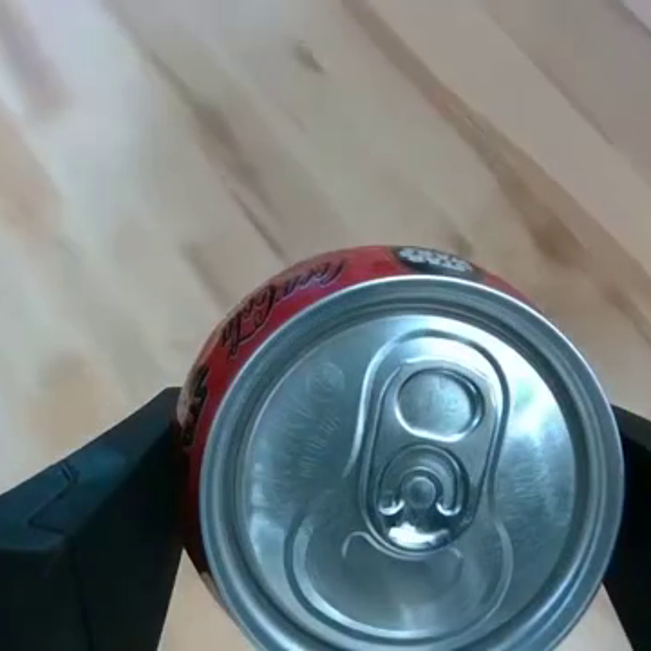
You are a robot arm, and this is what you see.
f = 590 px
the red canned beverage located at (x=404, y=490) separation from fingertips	39 mm.
